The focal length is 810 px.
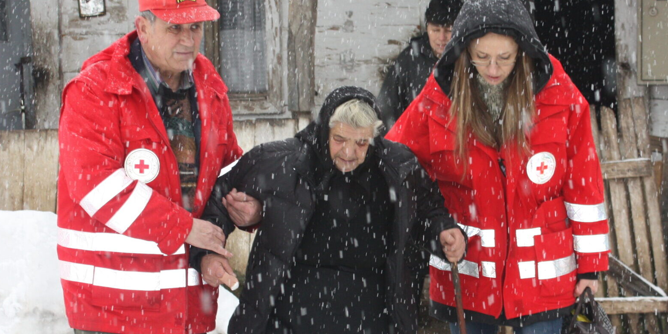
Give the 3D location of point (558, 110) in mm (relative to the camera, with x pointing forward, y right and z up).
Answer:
(2990, 846, 213)

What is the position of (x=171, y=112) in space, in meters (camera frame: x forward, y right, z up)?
(3.08, -0.59, 0.20)

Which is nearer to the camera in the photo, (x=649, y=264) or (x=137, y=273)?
(x=137, y=273)

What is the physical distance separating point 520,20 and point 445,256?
93 centimetres

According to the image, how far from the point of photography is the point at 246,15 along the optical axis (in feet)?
23.7

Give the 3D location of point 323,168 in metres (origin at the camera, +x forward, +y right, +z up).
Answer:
(2.90, -0.04, -0.01)

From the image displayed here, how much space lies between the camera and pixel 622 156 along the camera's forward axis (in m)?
5.71

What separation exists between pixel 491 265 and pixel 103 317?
4.58ft

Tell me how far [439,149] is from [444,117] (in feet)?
0.41

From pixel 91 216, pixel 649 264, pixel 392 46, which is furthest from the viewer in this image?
pixel 392 46

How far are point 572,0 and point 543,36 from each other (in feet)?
3.69

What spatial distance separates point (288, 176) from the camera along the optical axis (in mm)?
2854

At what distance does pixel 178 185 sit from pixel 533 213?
1311mm

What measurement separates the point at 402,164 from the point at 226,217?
2.15 ft

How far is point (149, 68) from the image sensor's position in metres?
3.00

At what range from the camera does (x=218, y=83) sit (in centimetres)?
322

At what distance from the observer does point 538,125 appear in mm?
2987

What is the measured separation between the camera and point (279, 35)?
22.9 feet

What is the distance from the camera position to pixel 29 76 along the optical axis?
302 inches

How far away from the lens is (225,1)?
7230 millimetres

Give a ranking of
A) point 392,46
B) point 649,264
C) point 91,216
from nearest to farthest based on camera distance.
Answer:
point 91,216 → point 649,264 → point 392,46

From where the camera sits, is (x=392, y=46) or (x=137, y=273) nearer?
(x=137, y=273)

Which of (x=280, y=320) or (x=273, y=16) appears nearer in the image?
(x=280, y=320)
